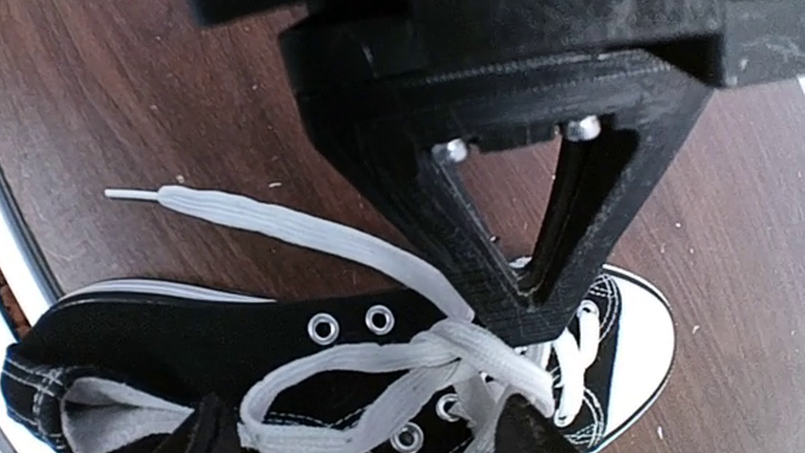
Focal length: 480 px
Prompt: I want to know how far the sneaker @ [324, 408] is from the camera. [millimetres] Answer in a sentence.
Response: The depth of the sneaker @ [324, 408] is 118 mm.

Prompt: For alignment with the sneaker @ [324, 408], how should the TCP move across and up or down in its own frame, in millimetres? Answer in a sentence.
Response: The alignment correction needed for the sneaker @ [324, 408] in the gripper's frame is 11 mm left and 20 mm down.

